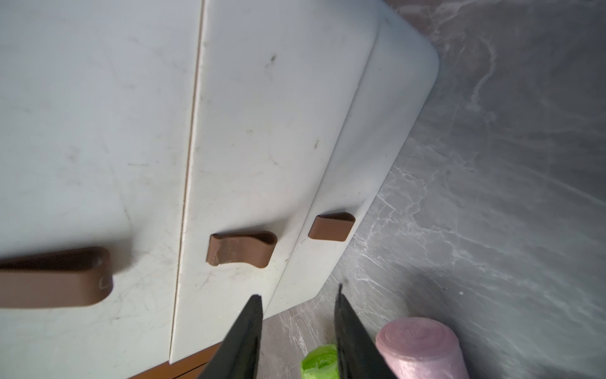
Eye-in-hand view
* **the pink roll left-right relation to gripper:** right
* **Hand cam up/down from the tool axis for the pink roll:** down
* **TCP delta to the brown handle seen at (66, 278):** left 8.8 centimetres, up 2.3 centimetres, back 0.6 centimetres
